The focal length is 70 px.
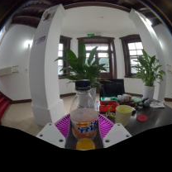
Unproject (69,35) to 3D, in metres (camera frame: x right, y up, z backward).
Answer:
(-0.844, 2.718, -3.084)

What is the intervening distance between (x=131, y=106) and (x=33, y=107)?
5.108 ft

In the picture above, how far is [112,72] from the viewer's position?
3.415m

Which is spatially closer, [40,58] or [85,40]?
[40,58]

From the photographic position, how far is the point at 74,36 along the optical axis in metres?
3.165

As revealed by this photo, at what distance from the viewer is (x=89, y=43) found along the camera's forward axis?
3.492 m

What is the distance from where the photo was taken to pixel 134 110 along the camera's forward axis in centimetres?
40.3

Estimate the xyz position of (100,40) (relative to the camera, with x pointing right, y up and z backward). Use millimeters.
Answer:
(792, 2403, -3266)

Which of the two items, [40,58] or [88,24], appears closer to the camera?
[40,58]

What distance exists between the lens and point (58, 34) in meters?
1.183

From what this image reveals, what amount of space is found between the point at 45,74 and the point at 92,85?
83.1 cm

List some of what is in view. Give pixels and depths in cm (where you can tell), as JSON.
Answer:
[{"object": "clear plastic bottle", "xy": [84, 104]}, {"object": "white pillar", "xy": [47, 63], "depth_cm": 103.0}, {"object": "leafy potted plant", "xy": [84, 67], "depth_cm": 49.1}, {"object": "yellow cup", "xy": [123, 114], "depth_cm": 25.9}, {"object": "dark table", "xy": [156, 118]}, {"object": "orange label", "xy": [84, 121]}]

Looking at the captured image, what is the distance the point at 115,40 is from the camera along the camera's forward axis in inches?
116.94

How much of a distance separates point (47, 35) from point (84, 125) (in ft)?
4.568

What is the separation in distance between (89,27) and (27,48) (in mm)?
3005

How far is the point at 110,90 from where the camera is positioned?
1.042m

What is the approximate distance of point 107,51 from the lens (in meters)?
3.484

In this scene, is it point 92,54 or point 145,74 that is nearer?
point 92,54
